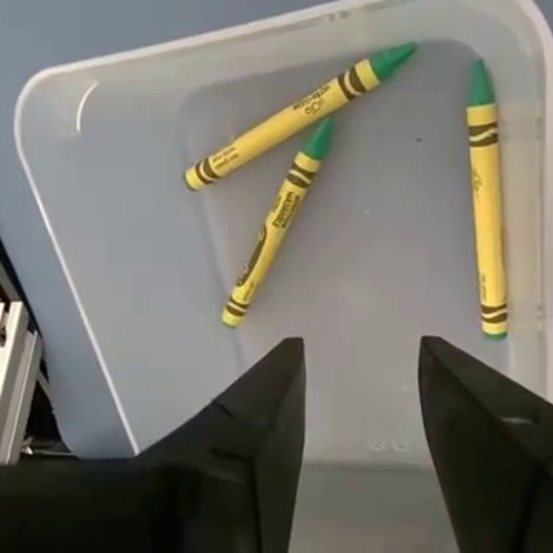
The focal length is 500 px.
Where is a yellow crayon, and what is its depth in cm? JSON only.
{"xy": [481, 108], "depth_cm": 14.4}
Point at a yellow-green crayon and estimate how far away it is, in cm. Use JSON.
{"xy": [369, 74], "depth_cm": 15.0}
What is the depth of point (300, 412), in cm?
8.8
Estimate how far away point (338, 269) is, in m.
0.189
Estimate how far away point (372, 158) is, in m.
0.167
